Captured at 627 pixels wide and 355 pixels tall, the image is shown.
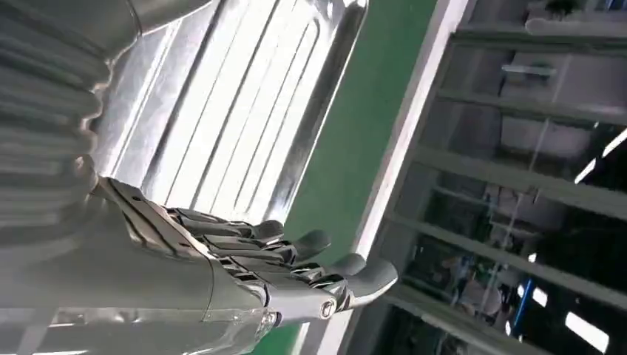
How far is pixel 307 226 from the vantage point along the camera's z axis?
1.847 feet

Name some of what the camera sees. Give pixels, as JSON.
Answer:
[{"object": "tray", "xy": [222, 110]}]

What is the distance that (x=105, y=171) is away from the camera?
0.194m
